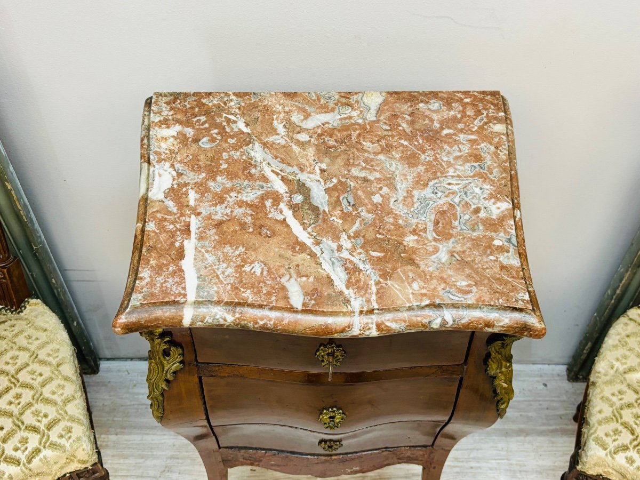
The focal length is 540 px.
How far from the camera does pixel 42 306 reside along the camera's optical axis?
3.70 feet

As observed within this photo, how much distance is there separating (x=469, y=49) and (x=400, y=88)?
146mm

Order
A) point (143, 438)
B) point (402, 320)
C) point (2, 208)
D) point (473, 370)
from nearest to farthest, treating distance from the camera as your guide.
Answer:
1. point (402, 320)
2. point (473, 370)
3. point (2, 208)
4. point (143, 438)

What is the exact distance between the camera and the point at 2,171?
1.09 m

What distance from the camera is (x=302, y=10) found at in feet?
3.20

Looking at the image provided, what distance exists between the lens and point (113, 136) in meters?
1.14

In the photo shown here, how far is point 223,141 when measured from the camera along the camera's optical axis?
2.85 feet

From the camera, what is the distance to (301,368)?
31.8 inches

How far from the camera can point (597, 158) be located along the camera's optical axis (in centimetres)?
118

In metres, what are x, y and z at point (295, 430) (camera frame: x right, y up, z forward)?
(-0.04, -0.33, 0.96)

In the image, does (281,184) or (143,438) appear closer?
(281,184)

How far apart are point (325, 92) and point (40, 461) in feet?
2.64

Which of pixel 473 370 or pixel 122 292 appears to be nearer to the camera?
pixel 473 370

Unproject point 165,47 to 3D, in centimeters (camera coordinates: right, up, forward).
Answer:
(-29, 36, 102)

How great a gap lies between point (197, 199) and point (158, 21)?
40 cm

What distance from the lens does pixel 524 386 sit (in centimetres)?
155

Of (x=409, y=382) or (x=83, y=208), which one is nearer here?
(x=409, y=382)

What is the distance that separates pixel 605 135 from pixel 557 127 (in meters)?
0.11

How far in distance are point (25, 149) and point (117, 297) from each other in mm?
468

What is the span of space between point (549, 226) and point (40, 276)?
123 centimetres

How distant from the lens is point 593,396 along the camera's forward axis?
105 cm

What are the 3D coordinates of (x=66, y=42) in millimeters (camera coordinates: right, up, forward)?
(-467, 365, 1005)

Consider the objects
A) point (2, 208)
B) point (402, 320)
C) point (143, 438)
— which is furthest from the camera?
point (143, 438)
